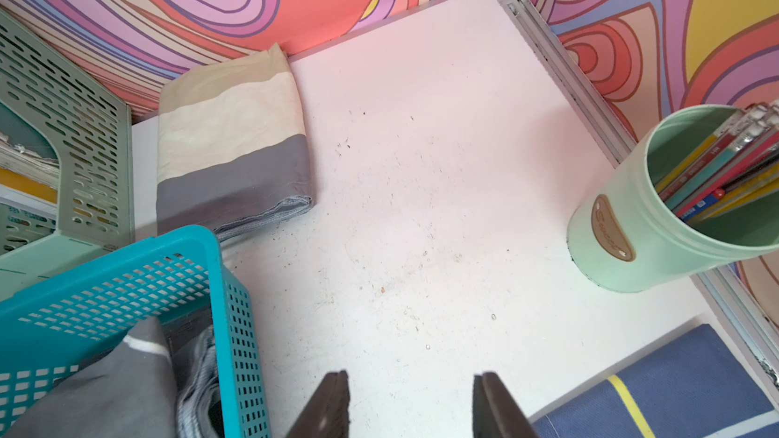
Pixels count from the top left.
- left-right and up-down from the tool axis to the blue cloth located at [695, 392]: Right: 0.256 m and down: 0.183 m.
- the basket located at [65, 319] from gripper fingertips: 0.442 m.
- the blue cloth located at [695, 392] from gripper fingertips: 0.341 m.
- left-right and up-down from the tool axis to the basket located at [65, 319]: Left: 0.373 m and down: 0.152 m.
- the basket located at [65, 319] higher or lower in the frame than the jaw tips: Higher.
